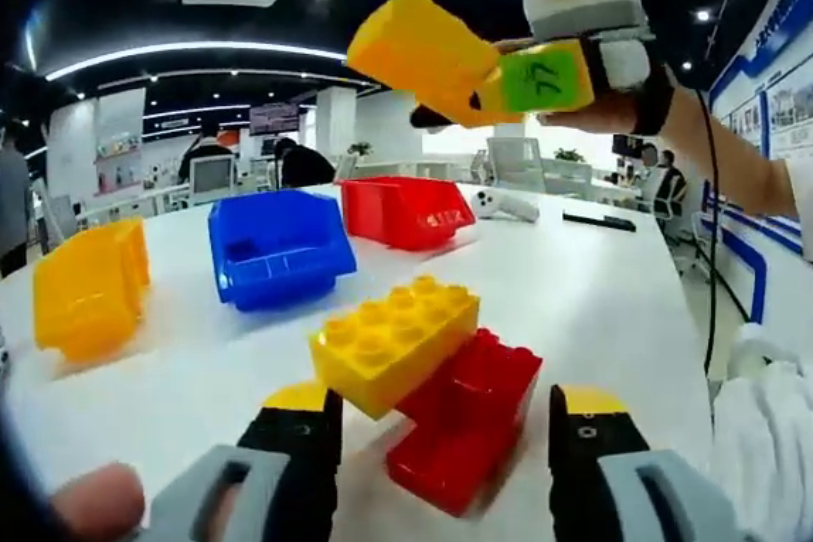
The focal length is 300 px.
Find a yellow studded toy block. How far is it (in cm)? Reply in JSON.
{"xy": [394, 341], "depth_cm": 9.4}
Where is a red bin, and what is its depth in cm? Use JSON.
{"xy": [405, 211], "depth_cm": 33.8}
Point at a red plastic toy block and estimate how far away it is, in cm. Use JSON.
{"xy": [465, 429], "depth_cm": 9.5}
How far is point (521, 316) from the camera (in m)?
0.220
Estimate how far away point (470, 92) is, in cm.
8.2
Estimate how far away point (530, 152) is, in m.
1.599
